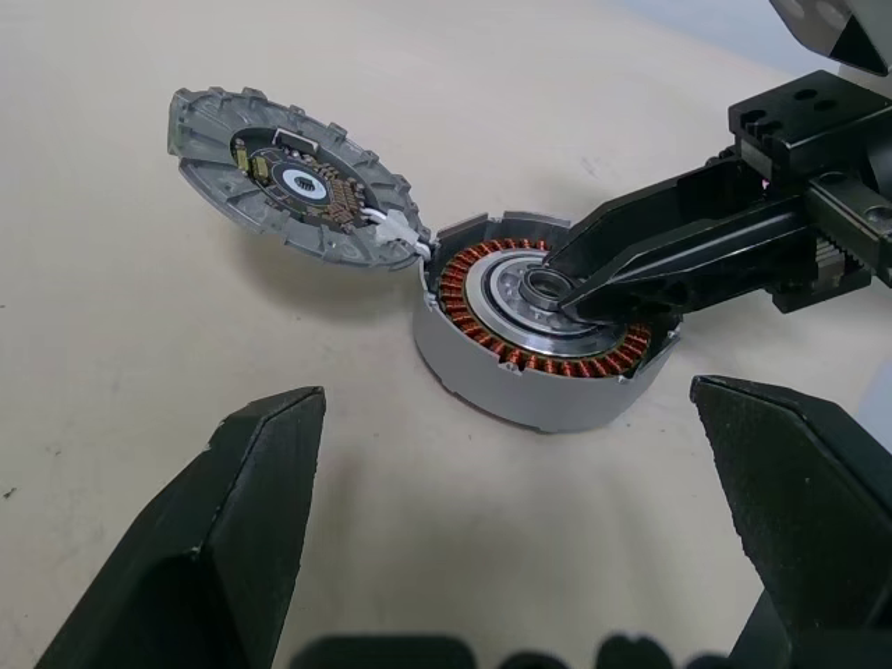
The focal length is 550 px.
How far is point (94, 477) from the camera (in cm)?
13.6
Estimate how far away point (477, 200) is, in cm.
26.6
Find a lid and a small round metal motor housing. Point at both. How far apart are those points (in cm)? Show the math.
Lid: pixel (286, 174), depth ~ 17.3 cm
Small round metal motor housing: pixel (547, 372), depth ~ 16.0 cm
Gap across the image ~ 10.1 cm
Depth gap = 17.3 - 16.0 = 1.3 cm
Straight-line distance = sqrt(gap across the image**2 + depth gap**2) = sqrt(10.1**2 + 1.3**2) = 10.2 cm
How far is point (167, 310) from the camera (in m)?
0.177
